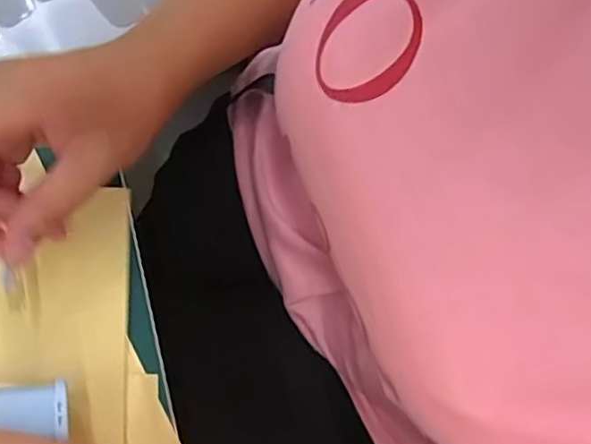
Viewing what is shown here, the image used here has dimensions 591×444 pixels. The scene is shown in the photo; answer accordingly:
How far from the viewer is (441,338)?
0.779 ft

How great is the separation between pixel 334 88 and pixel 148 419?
0.571ft

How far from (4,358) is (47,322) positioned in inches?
1.04

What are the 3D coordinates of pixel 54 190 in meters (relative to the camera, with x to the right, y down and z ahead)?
(-0.101, -0.013, 0.244)

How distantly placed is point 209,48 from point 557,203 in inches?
6.47

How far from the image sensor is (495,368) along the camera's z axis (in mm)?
226

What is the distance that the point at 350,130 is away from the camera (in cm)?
24.9

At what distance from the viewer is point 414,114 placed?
0.235m

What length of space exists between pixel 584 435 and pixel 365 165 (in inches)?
4.44

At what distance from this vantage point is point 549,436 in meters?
0.220

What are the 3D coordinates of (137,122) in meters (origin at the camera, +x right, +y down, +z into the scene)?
(-0.071, -0.044, 0.267)

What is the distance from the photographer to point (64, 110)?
238 mm

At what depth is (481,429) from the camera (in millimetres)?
232

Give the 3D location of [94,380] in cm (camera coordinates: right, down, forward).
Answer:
(-9.6, 7.6, 28.1)

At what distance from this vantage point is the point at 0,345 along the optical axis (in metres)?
0.273

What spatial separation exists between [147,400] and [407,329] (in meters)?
0.129

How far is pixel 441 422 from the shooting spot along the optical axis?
0.794ft

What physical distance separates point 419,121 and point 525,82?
0.034m
